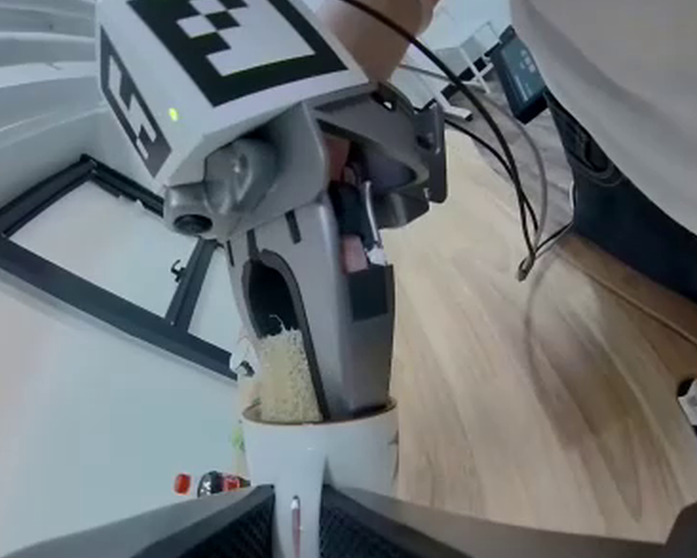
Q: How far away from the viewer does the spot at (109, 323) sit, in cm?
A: 79.2cm.
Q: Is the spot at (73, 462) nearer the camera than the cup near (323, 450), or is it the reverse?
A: The cup near (323, 450).
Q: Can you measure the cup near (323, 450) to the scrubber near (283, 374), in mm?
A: 37mm.
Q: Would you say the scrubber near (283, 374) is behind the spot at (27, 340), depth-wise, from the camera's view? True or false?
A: False.
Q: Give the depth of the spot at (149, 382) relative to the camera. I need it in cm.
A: 77.8cm.
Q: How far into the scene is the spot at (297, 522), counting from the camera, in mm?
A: 78mm.
